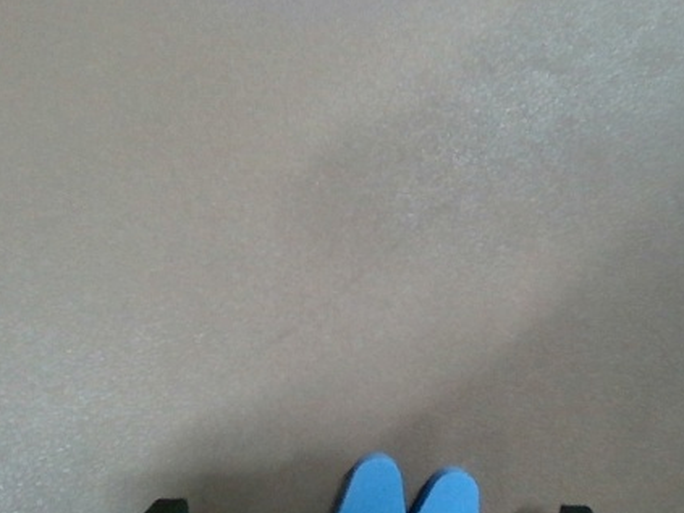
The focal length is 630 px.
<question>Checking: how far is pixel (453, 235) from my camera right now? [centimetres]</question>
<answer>15.8 centimetres from the camera.</answer>
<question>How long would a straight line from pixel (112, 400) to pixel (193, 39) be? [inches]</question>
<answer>roughly 3.6 inches</answer>
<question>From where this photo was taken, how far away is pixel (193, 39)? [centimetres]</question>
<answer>Estimated at 16.3 centimetres.</answer>
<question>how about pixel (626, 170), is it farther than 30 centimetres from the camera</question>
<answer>Nope</answer>
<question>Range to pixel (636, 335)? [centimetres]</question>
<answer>I'd say 15.5 centimetres.</answer>
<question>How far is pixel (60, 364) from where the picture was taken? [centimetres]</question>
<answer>Estimated at 15.6 centimetres.</answer>
